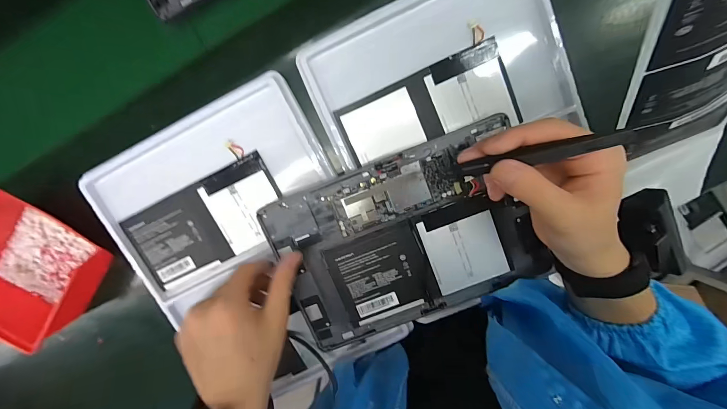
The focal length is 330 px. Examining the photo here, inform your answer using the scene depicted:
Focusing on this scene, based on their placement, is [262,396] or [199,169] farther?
[199,169]

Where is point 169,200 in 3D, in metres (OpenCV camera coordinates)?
(-0.206, -0.005, 0.348)

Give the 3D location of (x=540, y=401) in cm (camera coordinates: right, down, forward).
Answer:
(10.9, 12.1, 20.1)

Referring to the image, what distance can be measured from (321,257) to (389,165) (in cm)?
11.5

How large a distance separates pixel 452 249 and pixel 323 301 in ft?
0.470

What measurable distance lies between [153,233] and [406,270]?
27.5 centimetres

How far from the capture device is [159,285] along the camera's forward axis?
1.204 ft

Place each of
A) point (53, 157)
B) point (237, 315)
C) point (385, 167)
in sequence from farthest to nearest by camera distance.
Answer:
1. point (53, 157)
2. point (385, 167)
3. point (237, 315)

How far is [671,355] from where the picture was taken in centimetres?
26.7

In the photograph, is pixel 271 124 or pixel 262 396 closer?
pixel 262 396

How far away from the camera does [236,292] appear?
276 mm

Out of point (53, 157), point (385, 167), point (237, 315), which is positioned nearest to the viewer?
point (237, 315)

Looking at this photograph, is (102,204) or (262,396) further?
(102,204)

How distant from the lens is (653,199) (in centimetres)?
26.2

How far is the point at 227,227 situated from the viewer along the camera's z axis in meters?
0.355

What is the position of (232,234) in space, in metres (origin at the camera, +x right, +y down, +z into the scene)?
(-0.143, 0.033, 0.358)

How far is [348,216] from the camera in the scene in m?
0.322

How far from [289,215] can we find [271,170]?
0.189 ft

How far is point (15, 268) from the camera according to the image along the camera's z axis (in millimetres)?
383

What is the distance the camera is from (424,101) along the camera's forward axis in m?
0.334

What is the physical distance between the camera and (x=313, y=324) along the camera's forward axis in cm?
34.2

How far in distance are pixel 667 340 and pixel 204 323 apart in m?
0.379

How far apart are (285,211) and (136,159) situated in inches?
6.90
